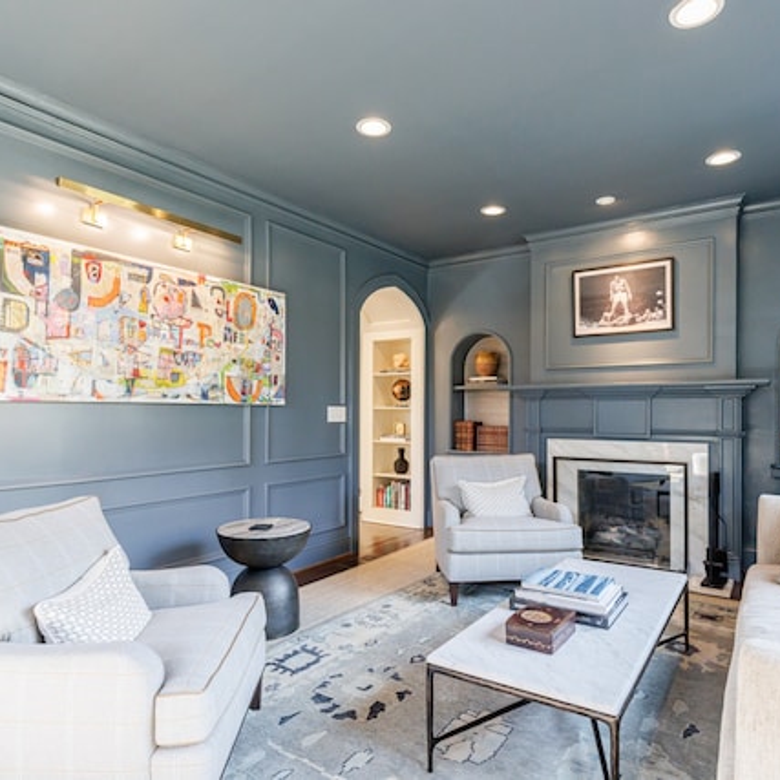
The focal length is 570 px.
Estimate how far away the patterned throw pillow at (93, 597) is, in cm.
174.6
